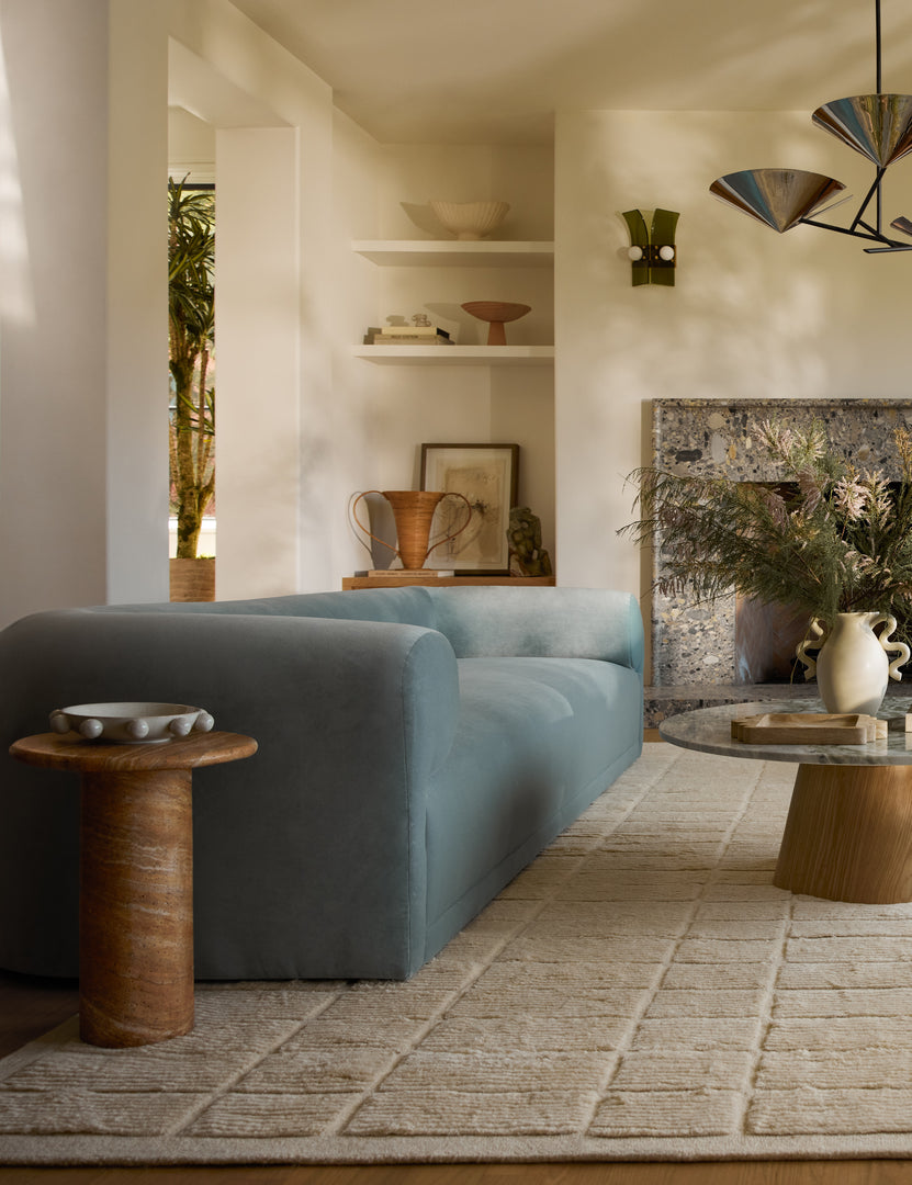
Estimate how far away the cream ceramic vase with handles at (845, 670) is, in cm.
270.1
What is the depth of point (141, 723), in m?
1.819
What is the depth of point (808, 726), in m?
2.438
